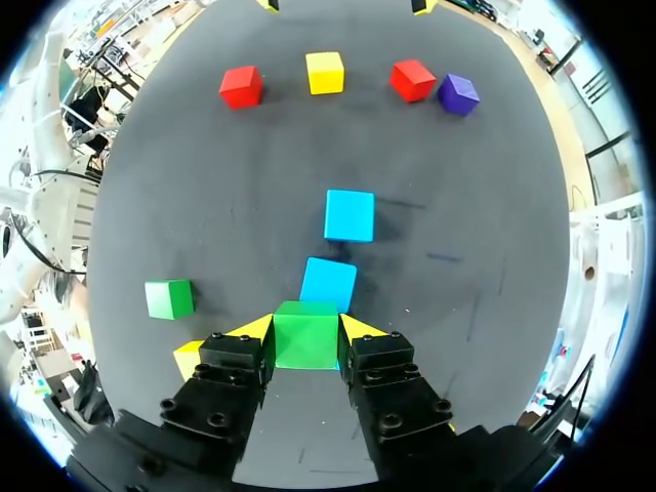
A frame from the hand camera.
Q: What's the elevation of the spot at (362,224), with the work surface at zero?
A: 1 in.
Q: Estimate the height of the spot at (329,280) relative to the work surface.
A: 1 in.
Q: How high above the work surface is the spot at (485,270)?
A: 0 in.
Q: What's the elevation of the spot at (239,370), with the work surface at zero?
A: 4 in.
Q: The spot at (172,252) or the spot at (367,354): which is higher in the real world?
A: The spot at (367,354).
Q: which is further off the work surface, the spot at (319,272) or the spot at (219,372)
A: The spot at (219,372).
